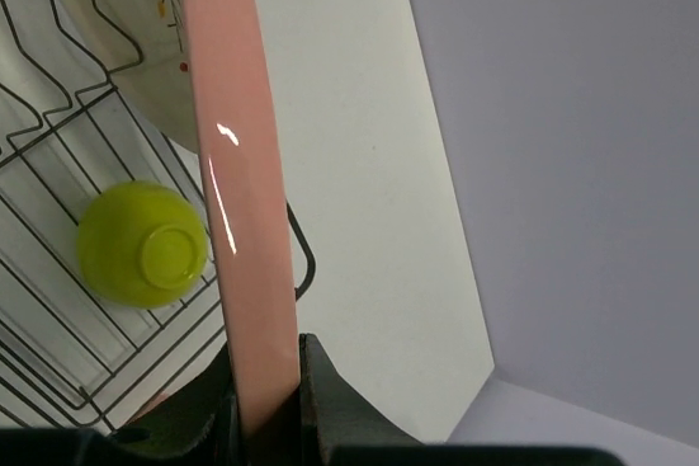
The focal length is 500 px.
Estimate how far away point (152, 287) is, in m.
0.39
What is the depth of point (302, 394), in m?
0.10
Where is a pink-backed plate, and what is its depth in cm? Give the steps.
Pixel: (241, 168)
Edges: (207, 207), (285, 197)
Size in the image = sqrt((285 - 207)**2 + (207 - 197)**2) = 79 px
True size ~ 1.5 cm
Depth = focal length * true size / size in the image = 500 * 1.5 / 79 = 9.5 cm
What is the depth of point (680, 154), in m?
0.54
